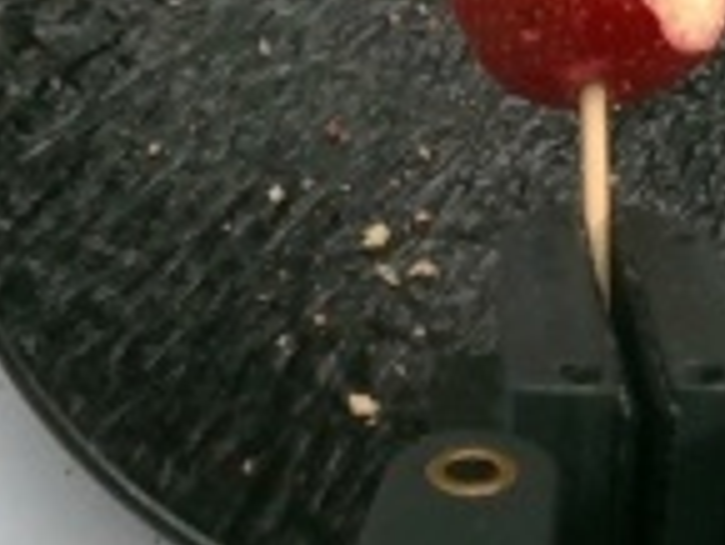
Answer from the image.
Prompt: Give me the depth of pixel (612, 377).
A. 40 mm B. 78 mm
Response: B

Prompt: From the camera's viewpoint, is pixel (617, 322) closer in than pixel (212, 322)?
A. No B. Yes
Response: B

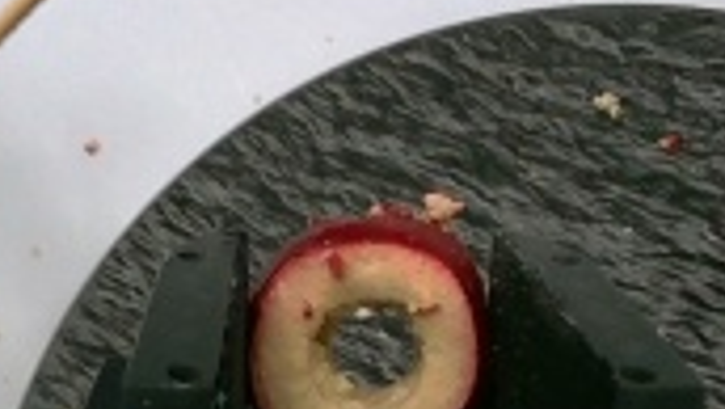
Prompt: Give me the depth of pixel (469, 82).
A. 400 mm B. 834 mm C. 192 mm D. 1736 mm
Response: C

Prompt: From the camera's viewpoint, is pixel (423, 284) closer in than pixel (69, 31)?
A. No B. Yes
Response: B

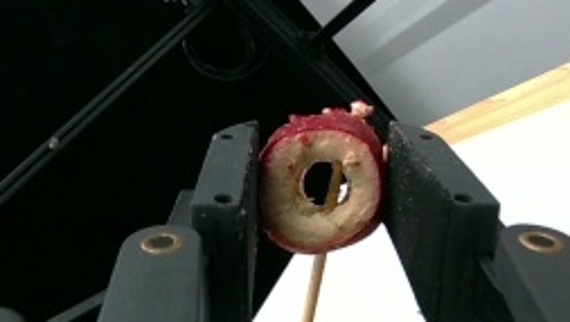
Prompt: Give me the depth of pixel (476, 136).
A. 452 mm B. 883 mm
Response: A

Prompt: From the camera's viewpoint, is pixel (431, 10) closer in than pixel (397, 318)?
A. Yes B. No
Response: B

